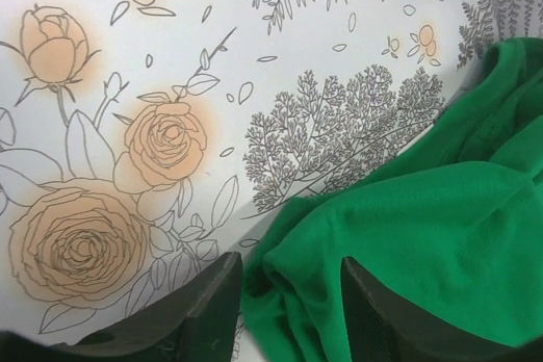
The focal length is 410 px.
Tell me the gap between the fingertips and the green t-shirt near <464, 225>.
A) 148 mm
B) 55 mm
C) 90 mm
C
